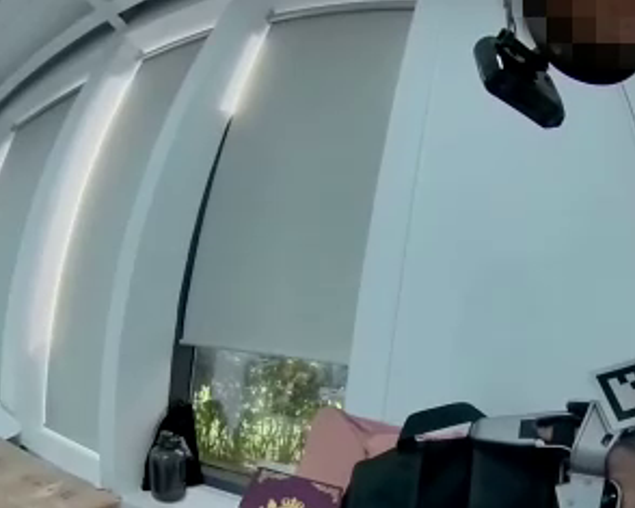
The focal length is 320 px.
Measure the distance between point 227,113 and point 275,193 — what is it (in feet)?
1.78

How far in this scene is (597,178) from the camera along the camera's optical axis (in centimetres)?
70.2

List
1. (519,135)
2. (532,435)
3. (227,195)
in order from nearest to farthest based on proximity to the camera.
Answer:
(532,435) → (519,135) → (227,195)

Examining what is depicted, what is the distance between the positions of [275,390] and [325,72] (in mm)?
1351

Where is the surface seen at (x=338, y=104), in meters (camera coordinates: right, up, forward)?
(0.061, 0.610, 1.376)

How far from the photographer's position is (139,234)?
1189 millimetres

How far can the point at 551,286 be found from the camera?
65.4 centimetres

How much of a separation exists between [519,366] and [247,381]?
3.362 feet

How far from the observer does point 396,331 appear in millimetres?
758

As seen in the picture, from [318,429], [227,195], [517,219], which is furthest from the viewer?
[227,195]

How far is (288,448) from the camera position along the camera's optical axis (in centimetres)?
111.6

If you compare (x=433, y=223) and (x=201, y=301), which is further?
(x=201, y=301)

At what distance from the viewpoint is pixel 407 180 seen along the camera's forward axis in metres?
0.87

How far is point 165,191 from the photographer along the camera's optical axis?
1284mm

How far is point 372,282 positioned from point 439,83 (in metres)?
0.68

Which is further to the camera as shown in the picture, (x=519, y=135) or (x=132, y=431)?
(x=132, y=431)

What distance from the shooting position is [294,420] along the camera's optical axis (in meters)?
1.14

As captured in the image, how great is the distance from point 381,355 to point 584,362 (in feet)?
1.64

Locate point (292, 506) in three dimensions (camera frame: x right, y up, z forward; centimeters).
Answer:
(-6.6, -39.7, 43.6)

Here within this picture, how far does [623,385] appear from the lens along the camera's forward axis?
174 millimetres

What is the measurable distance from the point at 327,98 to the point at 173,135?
60.8 centimetres

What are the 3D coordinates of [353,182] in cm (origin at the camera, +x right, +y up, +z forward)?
(12.0, 25.7, 121.3)

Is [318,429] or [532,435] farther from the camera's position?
[318,429]
